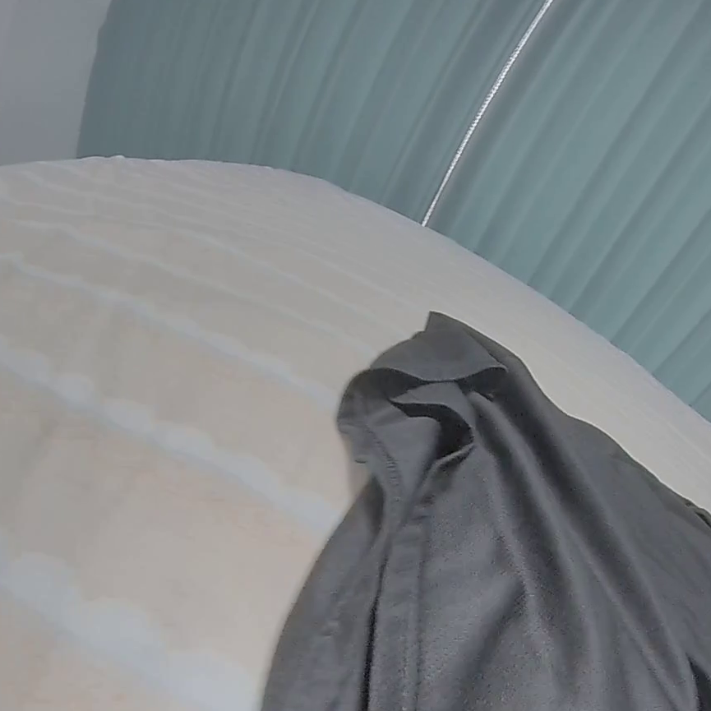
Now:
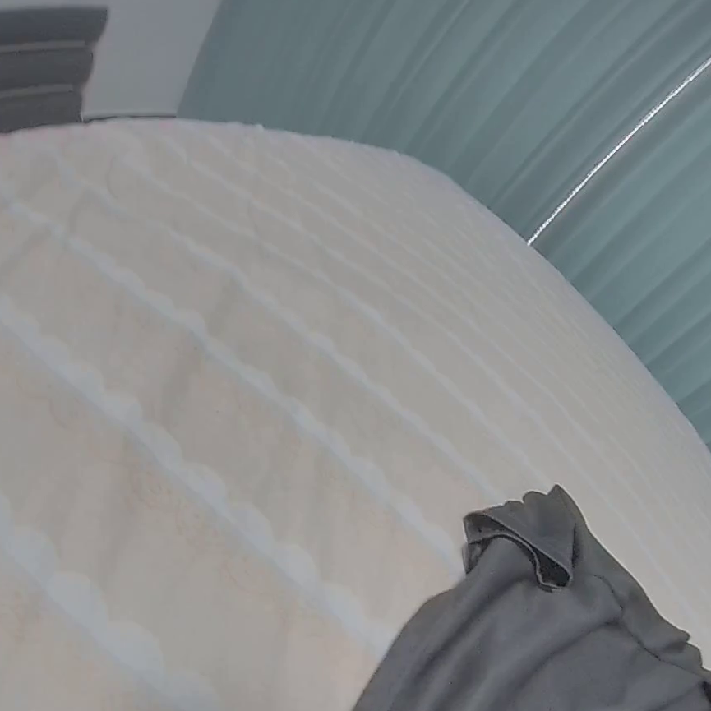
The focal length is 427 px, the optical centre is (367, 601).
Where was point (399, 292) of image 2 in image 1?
[244, 232]
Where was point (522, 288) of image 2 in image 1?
[402, 242]
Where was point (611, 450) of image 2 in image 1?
[518, 340]
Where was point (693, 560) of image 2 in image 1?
[648, 437]
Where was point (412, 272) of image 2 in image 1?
[264, 224]
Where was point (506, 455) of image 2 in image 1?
[368, 320]
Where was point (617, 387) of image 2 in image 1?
[525, 310]
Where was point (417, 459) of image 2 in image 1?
[242, 315]
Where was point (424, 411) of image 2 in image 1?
[258, 290]
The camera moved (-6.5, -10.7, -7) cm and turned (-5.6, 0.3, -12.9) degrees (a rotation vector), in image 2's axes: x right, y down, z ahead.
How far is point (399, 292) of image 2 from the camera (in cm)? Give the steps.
Match in image 1: (244, 232)
Lens distortion: too large to triangulate
Depth by eye ≈ 35.8 cm
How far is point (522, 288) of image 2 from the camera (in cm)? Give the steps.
Match in image 1: (402, 242)
Lens distortion: too large to triangulate
Depth by eye ≈ 60.7 cm
